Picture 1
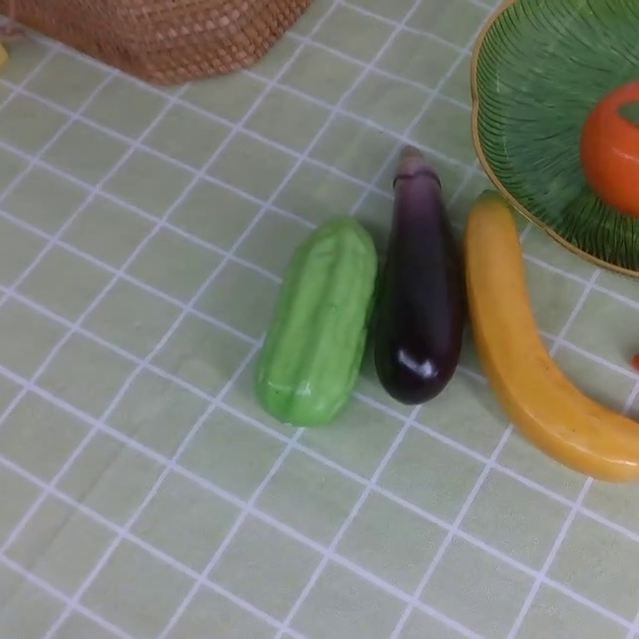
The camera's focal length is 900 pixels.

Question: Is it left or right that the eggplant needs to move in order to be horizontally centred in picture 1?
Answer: left

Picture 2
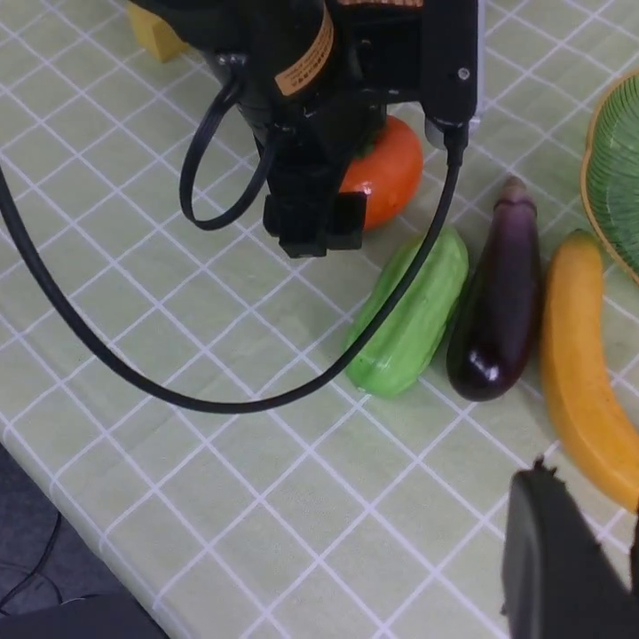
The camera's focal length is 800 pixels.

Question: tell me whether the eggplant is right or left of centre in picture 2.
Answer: right

